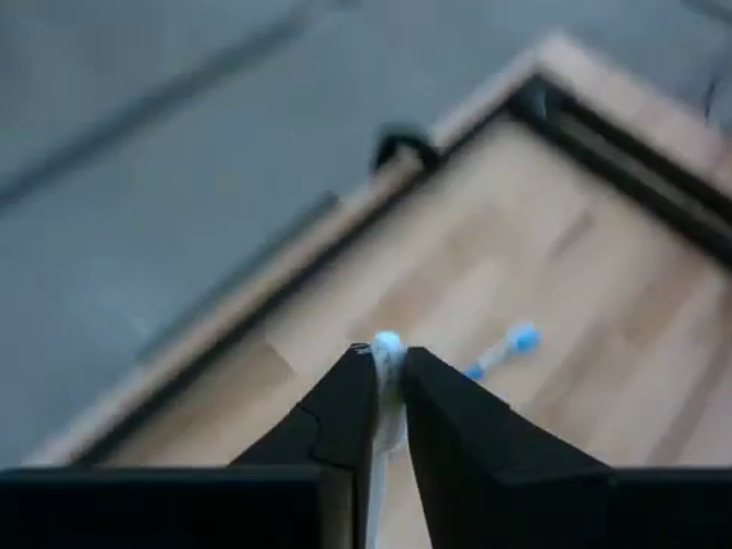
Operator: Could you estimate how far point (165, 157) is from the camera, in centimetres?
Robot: 154.0 centimetres
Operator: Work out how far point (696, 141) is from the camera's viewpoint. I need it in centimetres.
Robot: 60.5 centimetres
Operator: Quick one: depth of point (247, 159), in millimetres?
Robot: 1572 millimetres
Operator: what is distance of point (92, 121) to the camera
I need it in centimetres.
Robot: 157.3 centimetres
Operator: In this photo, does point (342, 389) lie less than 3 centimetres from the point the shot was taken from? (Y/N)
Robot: N
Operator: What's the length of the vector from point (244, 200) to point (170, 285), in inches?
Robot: 13.6 inches
